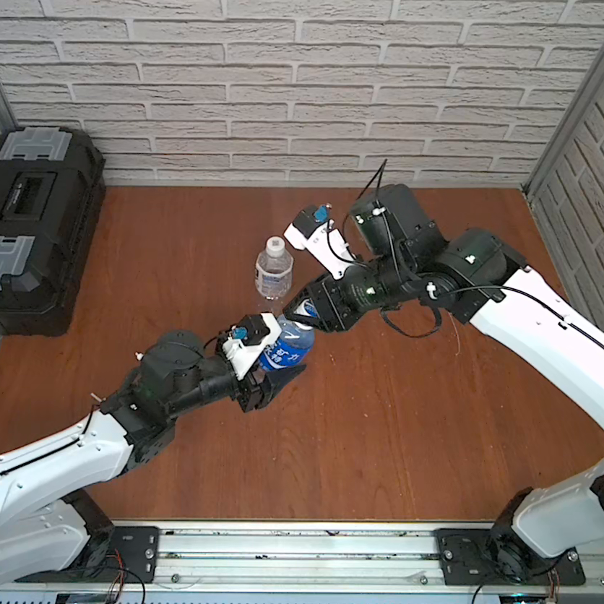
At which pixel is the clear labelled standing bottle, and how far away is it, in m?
(274, 272), 0.871 m
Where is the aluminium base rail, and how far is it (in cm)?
(258, 574), 74.0 cm
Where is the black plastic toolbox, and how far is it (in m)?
(13, 259), 0.870 m
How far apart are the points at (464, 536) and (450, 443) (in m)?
0.141
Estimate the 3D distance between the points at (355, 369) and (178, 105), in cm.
64.1
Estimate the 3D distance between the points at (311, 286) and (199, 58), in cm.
59.9
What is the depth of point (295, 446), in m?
0.859
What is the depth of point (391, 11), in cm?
94.6
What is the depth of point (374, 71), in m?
1.042
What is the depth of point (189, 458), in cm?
84.7
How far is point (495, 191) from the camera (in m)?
1.240
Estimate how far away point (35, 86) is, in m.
1.066
